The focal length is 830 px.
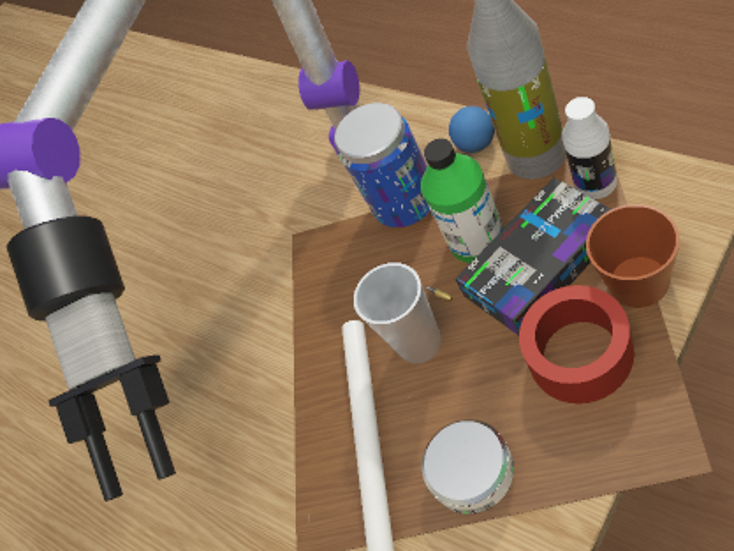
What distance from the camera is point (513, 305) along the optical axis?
33.40 inches

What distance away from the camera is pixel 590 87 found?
1.85 metres

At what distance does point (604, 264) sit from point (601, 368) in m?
0.13

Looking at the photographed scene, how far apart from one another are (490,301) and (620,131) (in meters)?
1.04

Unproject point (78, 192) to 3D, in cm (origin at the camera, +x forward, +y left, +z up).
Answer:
(126.2, 41.8, 12.1)

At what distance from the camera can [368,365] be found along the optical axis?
903mm

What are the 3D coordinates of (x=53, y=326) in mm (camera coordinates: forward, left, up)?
(676, 242, -40)

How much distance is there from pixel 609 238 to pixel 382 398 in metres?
0.29

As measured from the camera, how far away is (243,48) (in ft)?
7.81

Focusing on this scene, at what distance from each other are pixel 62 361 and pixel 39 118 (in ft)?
0.64

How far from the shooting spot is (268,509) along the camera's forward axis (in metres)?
0.87

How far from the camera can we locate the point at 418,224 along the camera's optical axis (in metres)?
1.00

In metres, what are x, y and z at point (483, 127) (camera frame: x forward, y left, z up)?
(0.989, -0.140, 0.178)

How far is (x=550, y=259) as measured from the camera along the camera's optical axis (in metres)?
0.86

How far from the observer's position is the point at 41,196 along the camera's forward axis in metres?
0.68

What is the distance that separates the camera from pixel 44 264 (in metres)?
0.66

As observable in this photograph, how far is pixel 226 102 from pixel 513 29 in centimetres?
56.6
